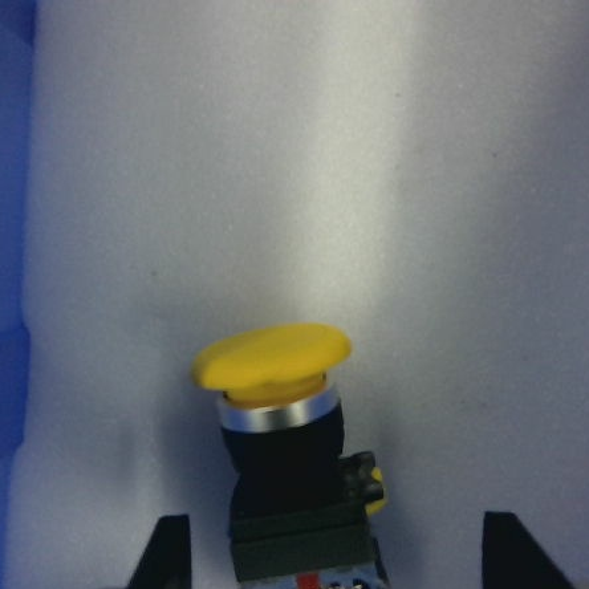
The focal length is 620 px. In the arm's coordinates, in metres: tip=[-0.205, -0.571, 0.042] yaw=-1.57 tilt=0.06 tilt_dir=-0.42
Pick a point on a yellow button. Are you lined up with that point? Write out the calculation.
Yellow button: at (276, 365)
Going straight down, the gripper lands at: (334, 540)
Offset right in the picture ~ -0.015 m
Offset up in the picture ~ 0.048 m
Picture right, in the arm's axes = (cos(yaw), sin(yaw)) = (cos(-1.57), sin(-1.57)) = (0.001, -1.000)
Picture up, in the arm's axes = (-sin(yaw), cos(yaw)) = (1.000, 0.001)
Move = offset right * picture right + offset up * picture up = -0.015 * (0.001, -1.000) + 0.048 * (1.000, 0.001) = (0.048, 0.015) m
Target = tip + move = (-0.205, -0.571) + (0.048, 0.015) = (-0.157, -0.556) m
Distance to move = sqrt(0.048**2 + 0.015**2) = 0.050 m
Lined up (within 0.02 m)? 0.050 >= 0.02, so no
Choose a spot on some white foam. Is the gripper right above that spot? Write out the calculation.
White foam: at (450, 182)
Going straight down, the gripper lands at: (334, 540)
Offset right in the picture ~ 0.033 m
Offset up in the picture ~ 0.093 m
Picture right, in the arm's axes = (cos(yaw), sin(yaw)) = (cos(-1.57), sin(-1.57)) = (0.001, -1.000)
Picture up, in the arm's axes = (-sin(yaw), cos(yaw)) = (1.000, 0.001)
Move = offset right * picture right + offset up * picture up = 0.033 * (0.001, -1.000) + 0.093 * (1.000, 0.001) = (0.093, -0.033) m
Target = tip + move = (-0.205, -0.571) + (0.093, -0.033) = (-0.112, -0.604) m
Distance to move = sqrt(0.093**2 + (-0.033)**2) = 0.099 m
Lined up (within 0.02 m)? 0.099 >= 0.02, so no
